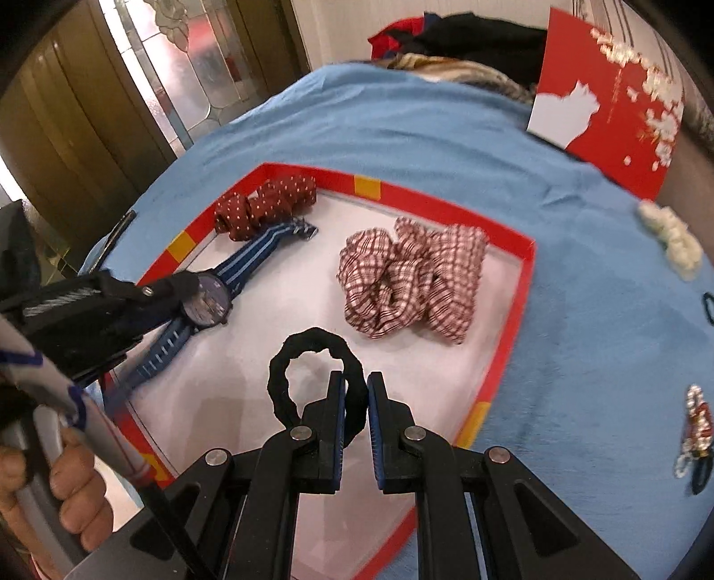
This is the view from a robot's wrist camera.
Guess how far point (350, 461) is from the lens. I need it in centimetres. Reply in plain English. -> The distance from the camera to point (350, 461) is 13.1 cm.
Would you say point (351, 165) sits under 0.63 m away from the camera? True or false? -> true
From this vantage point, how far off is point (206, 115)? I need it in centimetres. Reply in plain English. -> In this image, the depth of point (206, 115) is roughly 61.2 cm.
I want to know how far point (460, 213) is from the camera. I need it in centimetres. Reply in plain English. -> Point (460, 213) has a depth from the camera of 17.7 cm.
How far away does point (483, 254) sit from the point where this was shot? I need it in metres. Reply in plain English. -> The depth of point (483, 254) is 0.144 m.
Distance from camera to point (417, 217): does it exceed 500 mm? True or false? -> false
